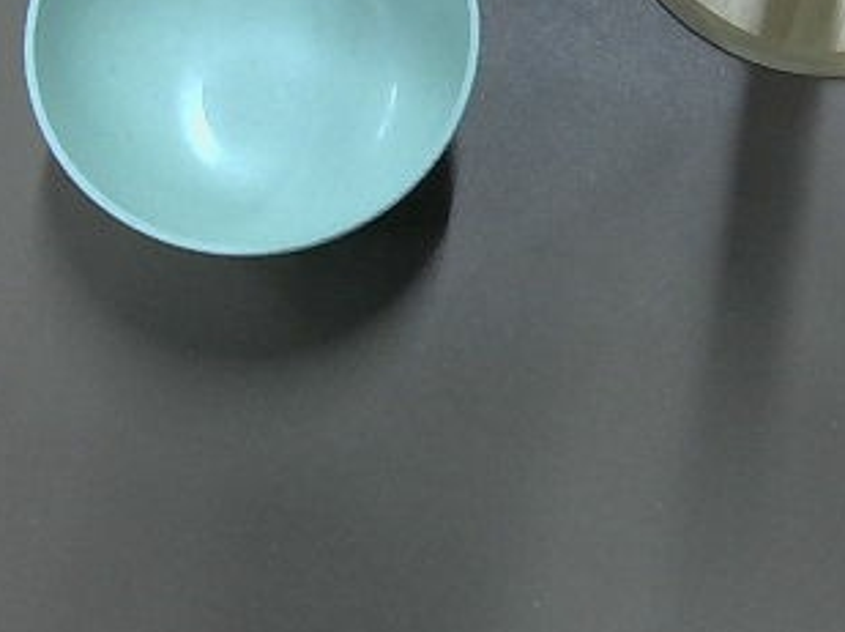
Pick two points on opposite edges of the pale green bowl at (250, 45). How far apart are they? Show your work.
Physical size ≈ 13.3 cm
Edge pixels: (25, 41), (477, 41)
Apparent size = 477 - 25 = 452 px
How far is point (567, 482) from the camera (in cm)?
40.1
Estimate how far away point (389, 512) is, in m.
0.398
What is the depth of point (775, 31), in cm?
42.5
